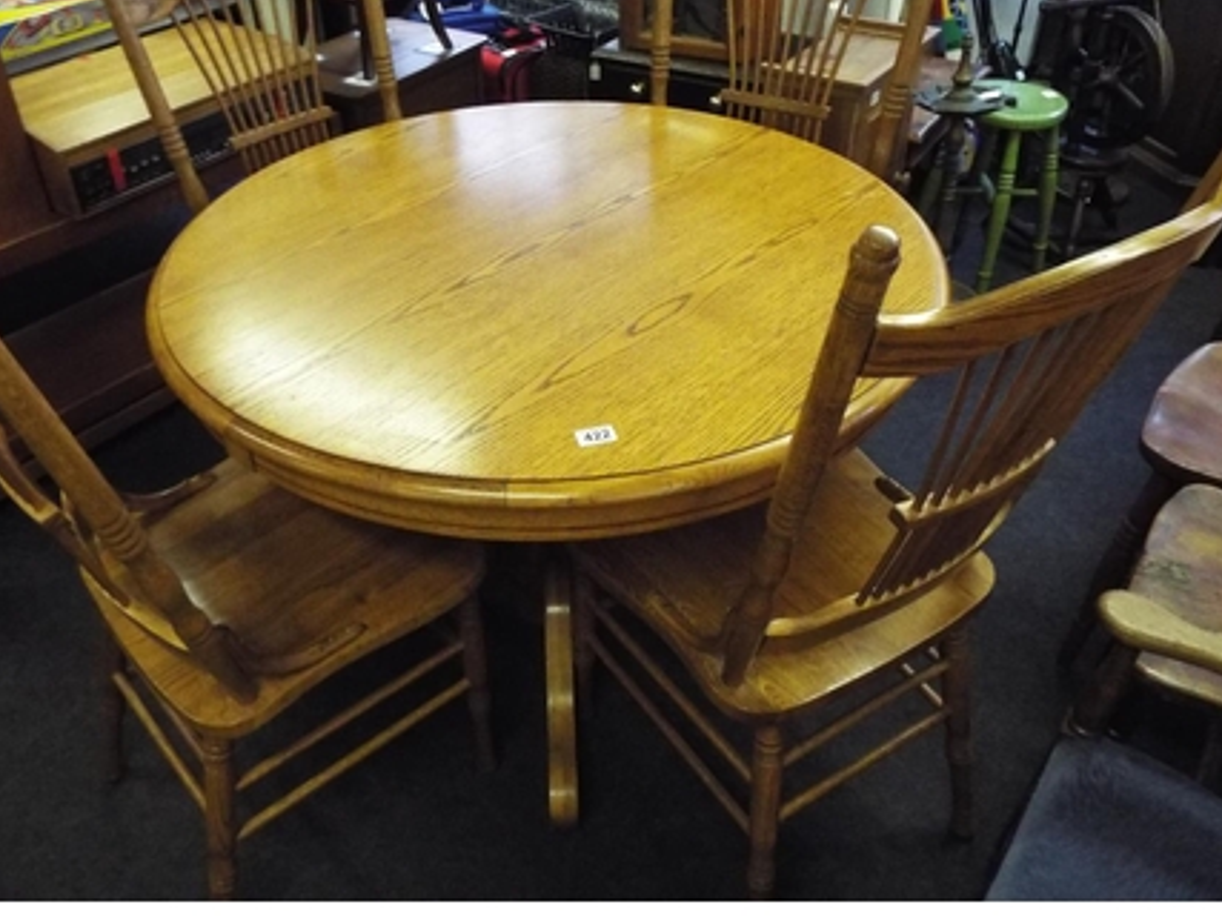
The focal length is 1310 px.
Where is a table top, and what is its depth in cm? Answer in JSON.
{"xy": [525, 316], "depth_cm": 160.7}
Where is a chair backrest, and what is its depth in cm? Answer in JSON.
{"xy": [250, 38], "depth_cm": 216.9}
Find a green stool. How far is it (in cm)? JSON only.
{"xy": [1008, 144], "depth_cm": 274.8}
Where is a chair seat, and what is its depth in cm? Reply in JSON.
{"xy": [811, 585], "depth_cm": 159.6}
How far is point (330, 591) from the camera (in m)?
1.647
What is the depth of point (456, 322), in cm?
159.8
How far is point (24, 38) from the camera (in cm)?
235.7
